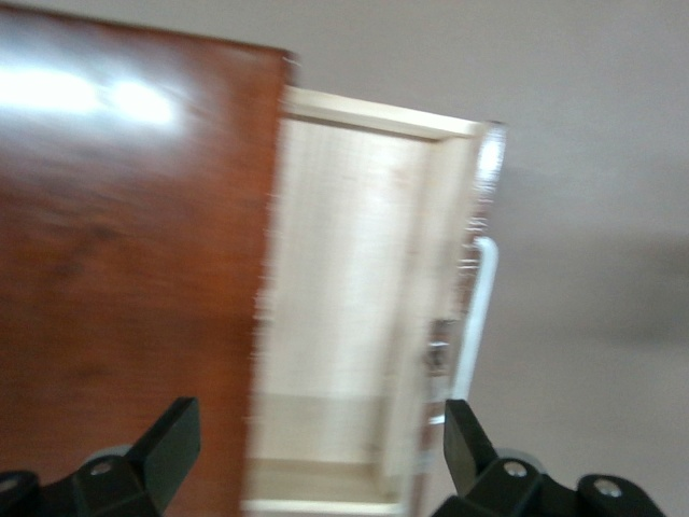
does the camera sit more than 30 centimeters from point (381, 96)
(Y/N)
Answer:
Y
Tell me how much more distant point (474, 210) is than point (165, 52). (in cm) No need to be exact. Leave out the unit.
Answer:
7
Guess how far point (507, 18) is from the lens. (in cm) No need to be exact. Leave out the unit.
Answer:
44
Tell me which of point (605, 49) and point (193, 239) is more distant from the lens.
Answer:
point (605, 49)
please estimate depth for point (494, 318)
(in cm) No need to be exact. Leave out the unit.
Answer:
50
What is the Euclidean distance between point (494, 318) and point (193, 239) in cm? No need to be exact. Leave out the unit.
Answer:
38
